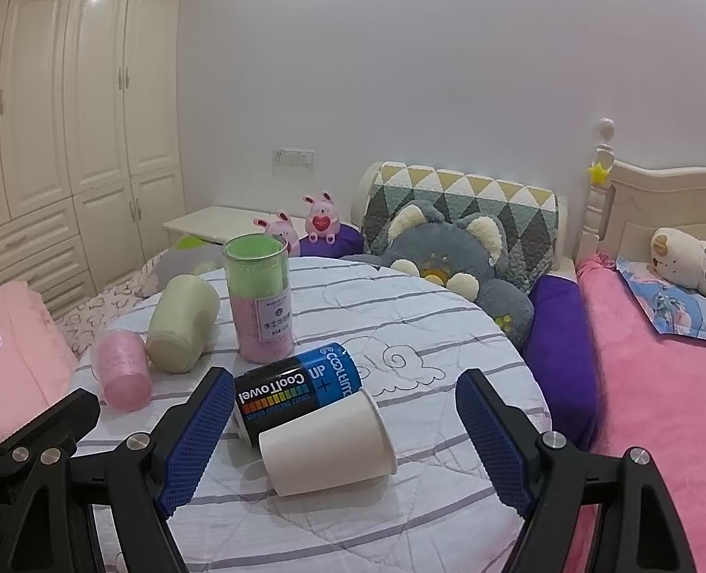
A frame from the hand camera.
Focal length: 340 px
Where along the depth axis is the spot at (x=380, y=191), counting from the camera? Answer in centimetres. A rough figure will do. 117
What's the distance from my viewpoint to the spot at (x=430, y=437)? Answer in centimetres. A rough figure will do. 28
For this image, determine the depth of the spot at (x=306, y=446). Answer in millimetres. 209
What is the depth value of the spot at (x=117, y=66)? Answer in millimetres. 1252
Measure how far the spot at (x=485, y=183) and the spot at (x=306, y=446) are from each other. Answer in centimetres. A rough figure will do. 109
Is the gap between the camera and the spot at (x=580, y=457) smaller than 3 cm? no
